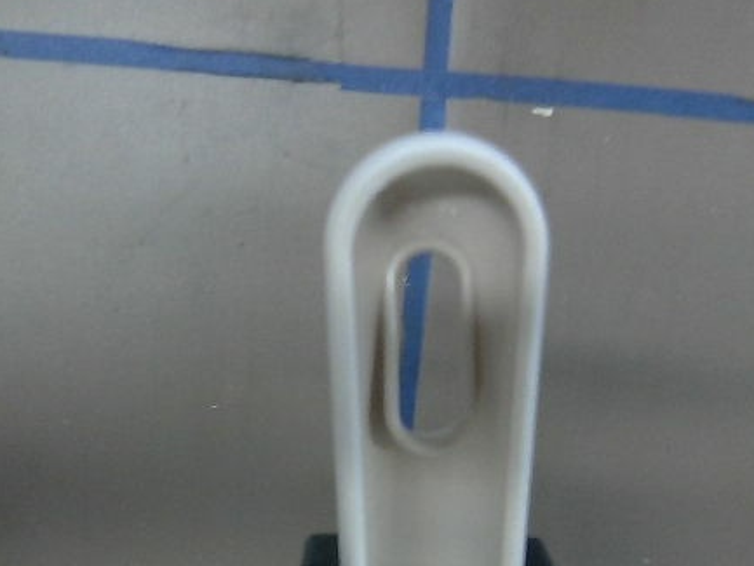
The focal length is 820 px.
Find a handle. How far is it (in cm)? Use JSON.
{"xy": [434, 507], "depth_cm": 14.9}
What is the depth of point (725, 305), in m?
0.345
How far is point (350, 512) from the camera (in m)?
0.134
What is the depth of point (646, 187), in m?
0.333
